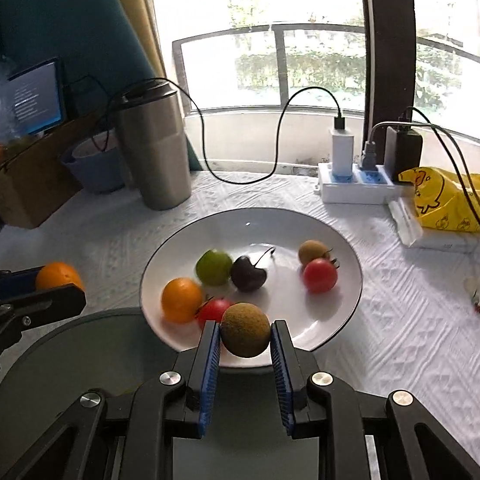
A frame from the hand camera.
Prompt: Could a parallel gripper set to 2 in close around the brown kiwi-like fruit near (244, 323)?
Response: Yes

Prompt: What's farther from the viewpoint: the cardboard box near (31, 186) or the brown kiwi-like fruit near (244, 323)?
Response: The cardboard box

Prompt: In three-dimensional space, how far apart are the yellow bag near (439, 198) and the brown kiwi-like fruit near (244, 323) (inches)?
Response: 9.4 in

